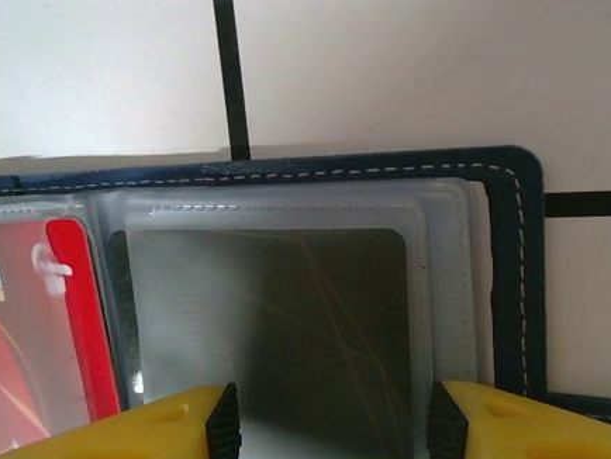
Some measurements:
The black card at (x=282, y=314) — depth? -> 10.4 cm.
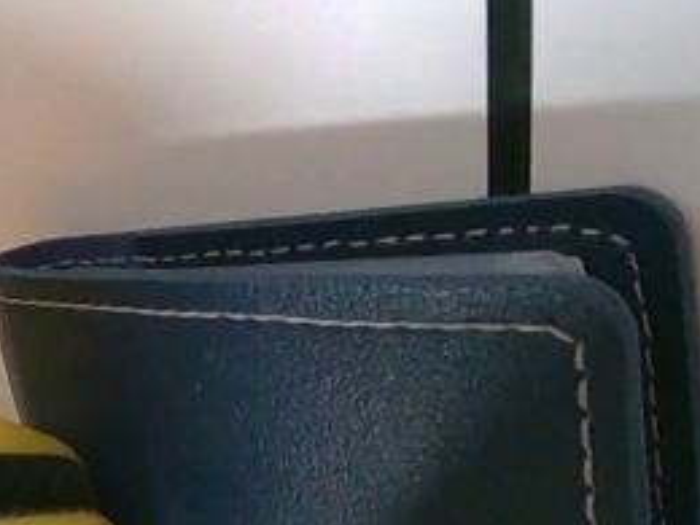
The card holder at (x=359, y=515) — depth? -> 8.9 cm.
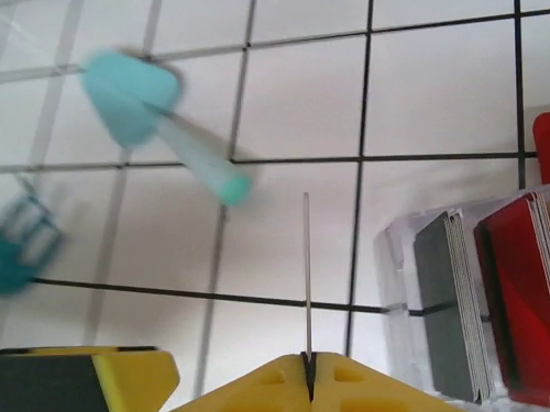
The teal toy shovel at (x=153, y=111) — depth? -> 36.1 cm.
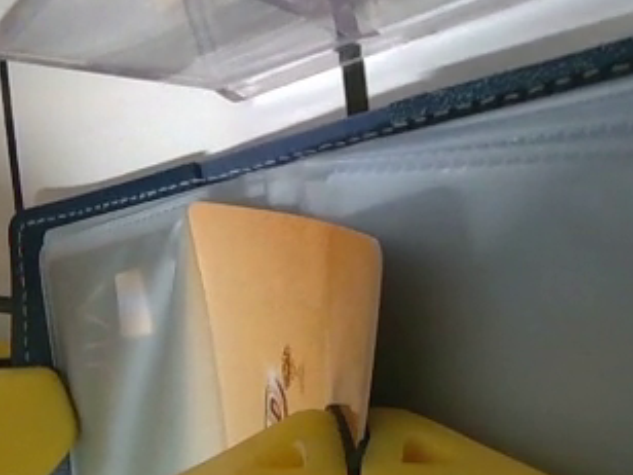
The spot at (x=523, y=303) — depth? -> 8.9 cm.
